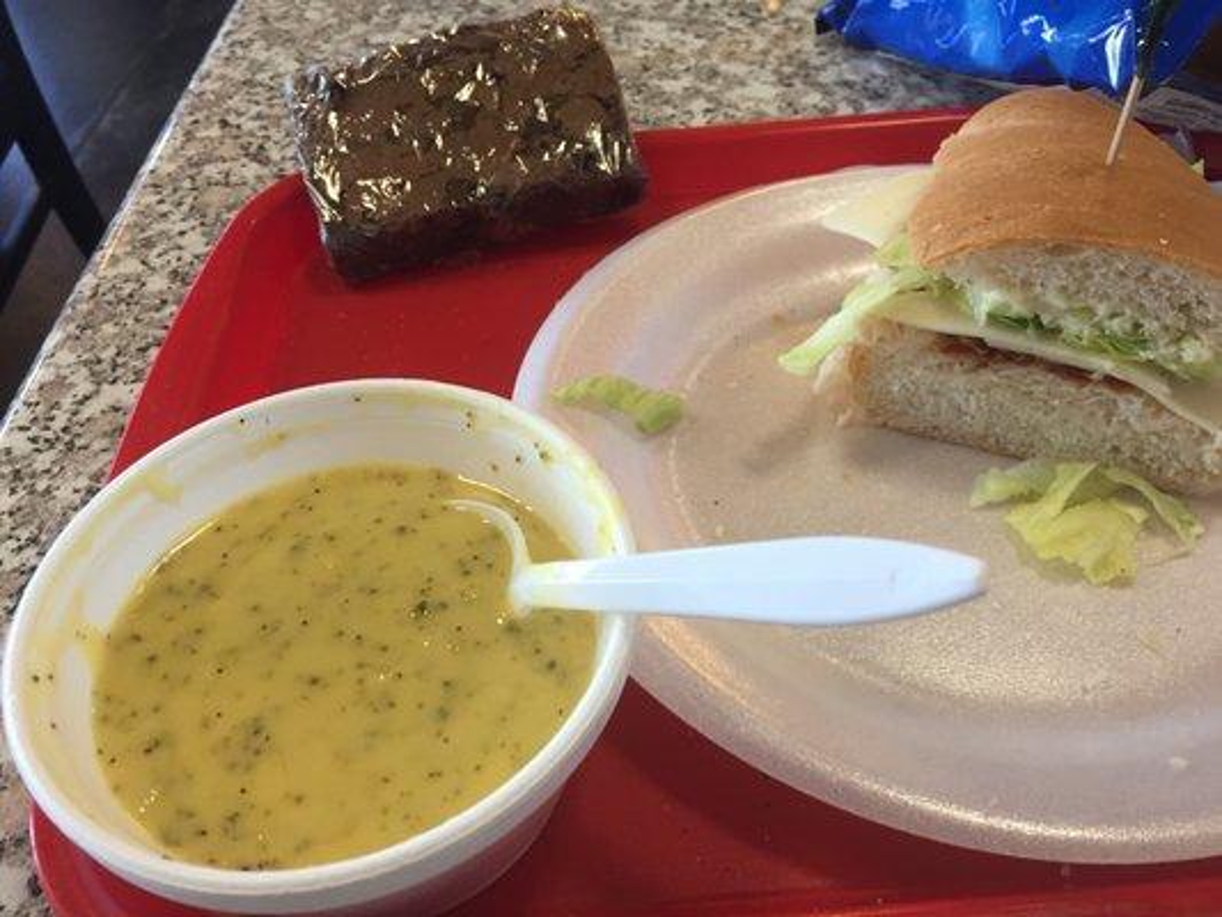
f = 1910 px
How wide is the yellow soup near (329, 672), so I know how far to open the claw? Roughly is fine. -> 98mm
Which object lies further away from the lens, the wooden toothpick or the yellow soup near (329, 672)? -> The wooden toothpick
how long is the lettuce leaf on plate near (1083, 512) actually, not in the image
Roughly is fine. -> 55mm
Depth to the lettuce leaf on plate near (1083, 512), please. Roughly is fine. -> 458mm
